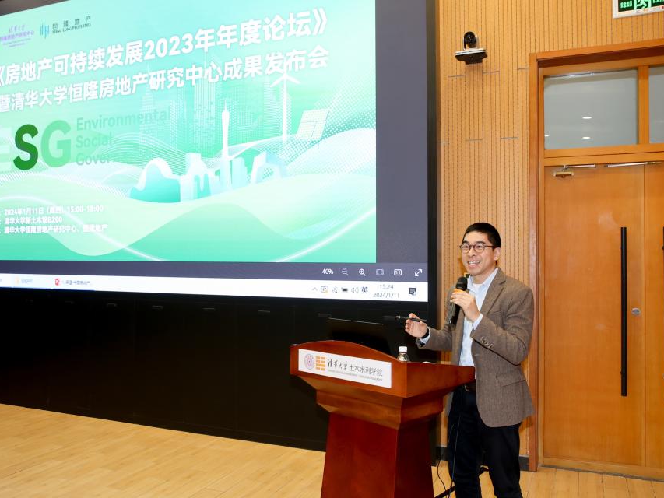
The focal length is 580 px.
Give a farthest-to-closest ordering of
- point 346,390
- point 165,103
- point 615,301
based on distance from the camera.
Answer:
point 165,103
point 615,301
point 346,390

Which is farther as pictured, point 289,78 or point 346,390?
point 289,78

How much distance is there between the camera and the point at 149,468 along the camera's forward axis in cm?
360

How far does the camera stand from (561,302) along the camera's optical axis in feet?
12.5

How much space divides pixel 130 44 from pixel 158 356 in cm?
245

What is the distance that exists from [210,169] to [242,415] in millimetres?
1798

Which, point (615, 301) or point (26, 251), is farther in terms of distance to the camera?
point (26, 251)

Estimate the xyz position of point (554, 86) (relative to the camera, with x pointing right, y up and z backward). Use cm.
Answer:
(147, 107, -384)

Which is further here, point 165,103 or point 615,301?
point 165,103

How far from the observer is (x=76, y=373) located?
476cm

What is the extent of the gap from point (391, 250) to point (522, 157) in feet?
3.39

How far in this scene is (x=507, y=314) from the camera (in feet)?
7.84

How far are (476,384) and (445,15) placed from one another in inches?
103

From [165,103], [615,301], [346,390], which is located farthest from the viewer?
[165,103]

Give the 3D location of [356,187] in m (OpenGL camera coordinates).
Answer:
(0.16, 0.41, -3.79)

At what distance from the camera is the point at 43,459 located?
3723 mm

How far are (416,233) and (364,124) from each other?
2.61ft

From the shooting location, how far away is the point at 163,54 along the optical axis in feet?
14.3

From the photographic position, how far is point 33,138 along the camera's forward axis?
4.85 meters

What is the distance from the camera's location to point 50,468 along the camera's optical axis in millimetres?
3577

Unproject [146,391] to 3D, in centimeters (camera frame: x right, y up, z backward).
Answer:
(-145, -111, -448)

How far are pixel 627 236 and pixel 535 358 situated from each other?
0.96 m

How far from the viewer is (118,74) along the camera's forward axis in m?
4.52
